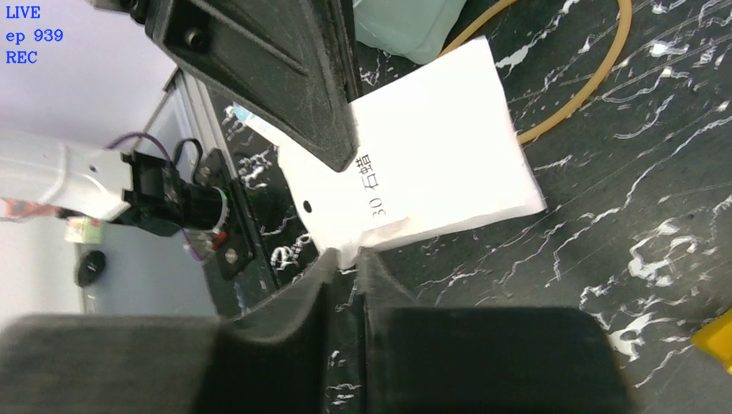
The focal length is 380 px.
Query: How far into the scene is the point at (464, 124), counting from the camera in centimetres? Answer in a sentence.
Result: The point at (464, 124) appears at a camera distance of 12.3 cm.
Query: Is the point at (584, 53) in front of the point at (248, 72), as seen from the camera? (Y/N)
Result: N
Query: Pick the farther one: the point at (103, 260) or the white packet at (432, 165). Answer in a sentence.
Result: Of the point at (103, 260) and the white packet at (432, 165), the more distant from the viewpoint is the point at (103, 260).
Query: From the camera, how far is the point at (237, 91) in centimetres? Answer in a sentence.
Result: Looking through the camera, the point at (237, 91) is about 13.8 cm away.
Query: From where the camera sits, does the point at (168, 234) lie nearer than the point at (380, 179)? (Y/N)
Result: N
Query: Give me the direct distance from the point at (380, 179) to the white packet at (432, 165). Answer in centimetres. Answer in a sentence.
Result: As the crow flies, the point at (380, 179) to the white packet at (432, 165) is 2.0 cm.
